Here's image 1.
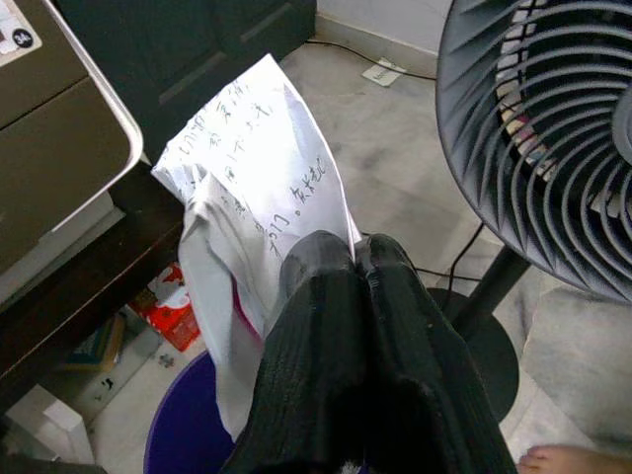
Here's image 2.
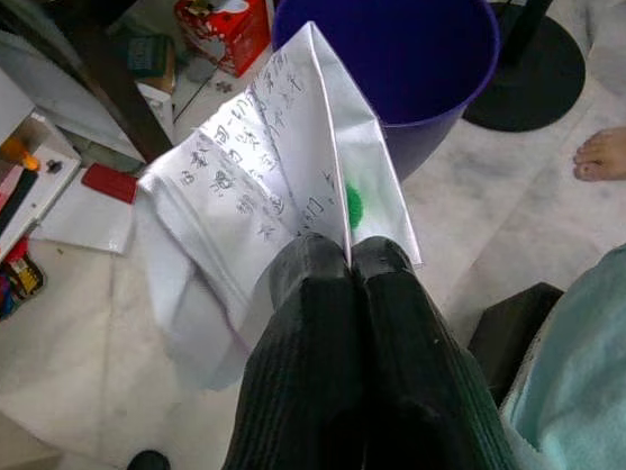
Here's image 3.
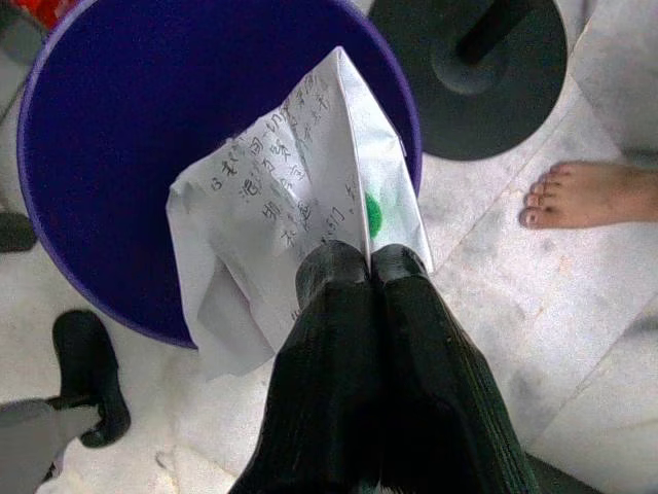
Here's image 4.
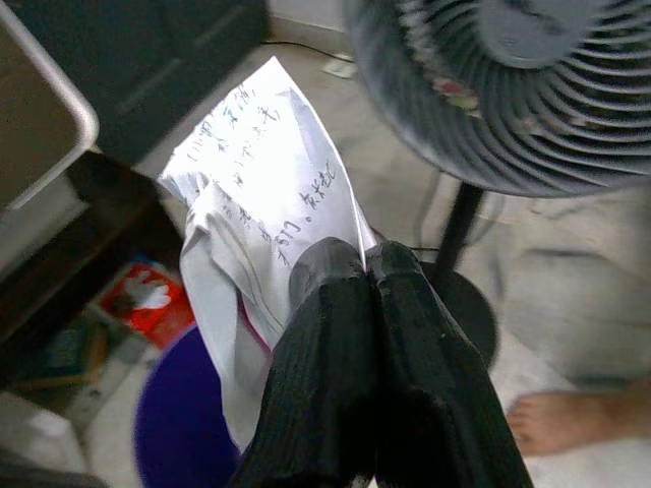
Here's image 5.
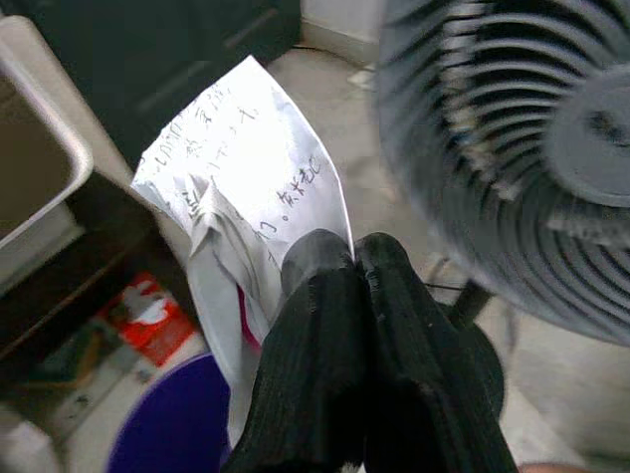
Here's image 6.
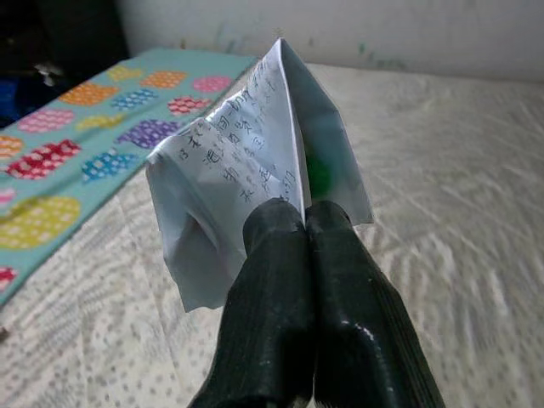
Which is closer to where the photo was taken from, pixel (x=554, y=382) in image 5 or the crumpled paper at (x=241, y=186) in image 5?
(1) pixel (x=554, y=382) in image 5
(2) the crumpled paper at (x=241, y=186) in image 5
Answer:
(2) the crumpled paper at (x=241, y=186) in image 5
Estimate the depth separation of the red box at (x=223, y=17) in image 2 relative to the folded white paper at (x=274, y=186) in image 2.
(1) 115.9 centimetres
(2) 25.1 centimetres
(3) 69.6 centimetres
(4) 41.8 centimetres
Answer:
(3) 69.6 centimetres
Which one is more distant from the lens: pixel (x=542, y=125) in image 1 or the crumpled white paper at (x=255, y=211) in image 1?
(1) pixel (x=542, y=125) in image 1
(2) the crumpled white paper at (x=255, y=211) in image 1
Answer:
(1) pixel (x=542, y=125) in image 1
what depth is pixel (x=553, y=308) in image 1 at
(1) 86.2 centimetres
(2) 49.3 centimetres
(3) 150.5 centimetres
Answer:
(1) 86.2 centimetres
